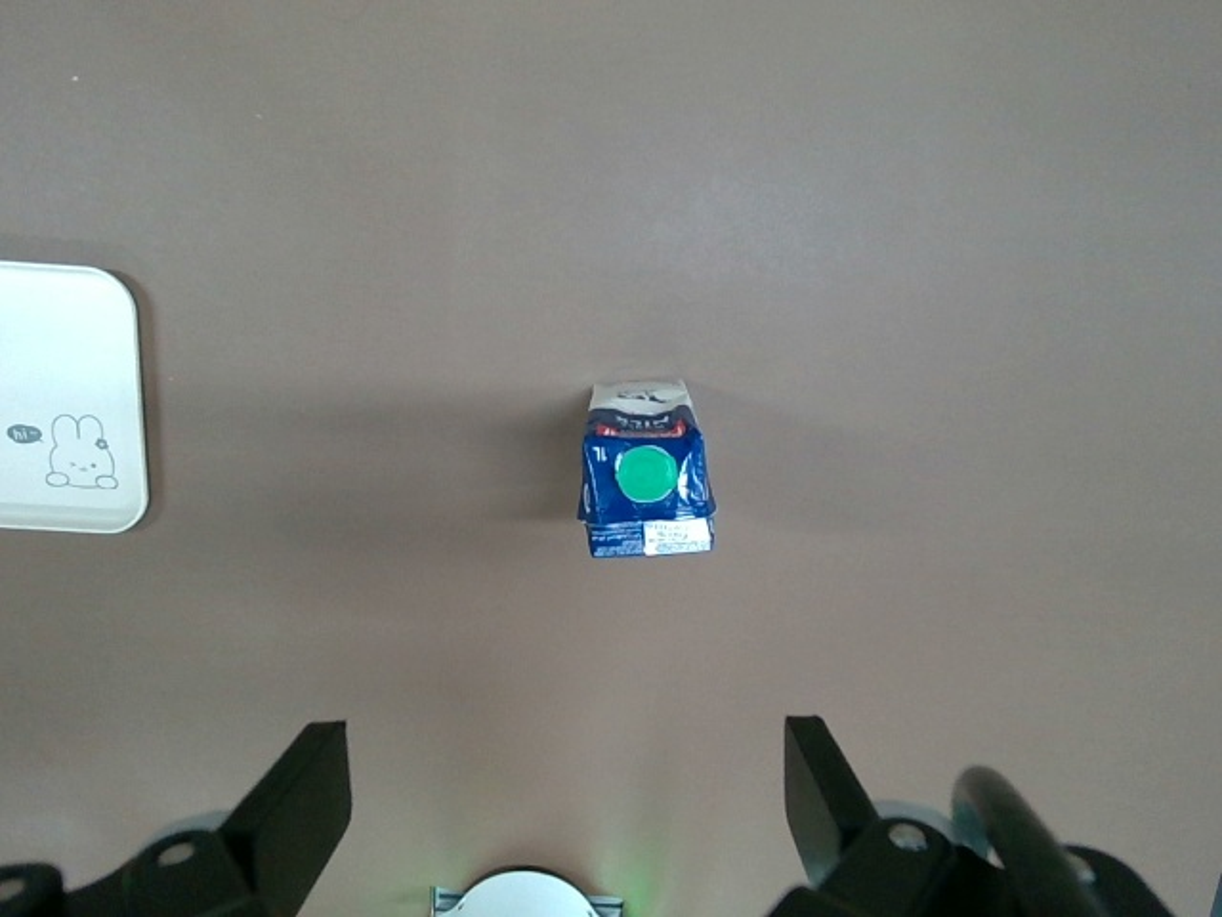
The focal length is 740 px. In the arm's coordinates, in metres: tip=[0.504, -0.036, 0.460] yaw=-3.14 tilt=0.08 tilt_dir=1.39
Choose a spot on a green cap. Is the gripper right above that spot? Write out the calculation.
Green cap: at (646, 472)
Spot straight below the gripper: (599, 473)
Gap right in the picture ≈ 0.027 m
Gap up in the picture ≈ 0.002 m
Picture right, in the arm's axes = (cos(yaw), sin(yaw)) = (cos(-3.14), sin(-3.14)) = (-1.000, -0.002)
Picture up, in the arm's axes = (-sin(yaw), cos(yaw)) = (0.002, -1.000)
Move = gap right × picture right + gap up × picture up = 0.027 × (-1.000, -0.002) + 0.002 × (0.002, -1.000) = (-0.027, -0.002) m
New position = tip + move = (0.504, -0.036) + (-0.027, -0.002) = (0.477, -0.038) m
Length of the move = √((-0.027)² + (-0.002)²) = 0.027 m
Lined up (within 0.02 m)? 0.027 ≥ 0.02, so no
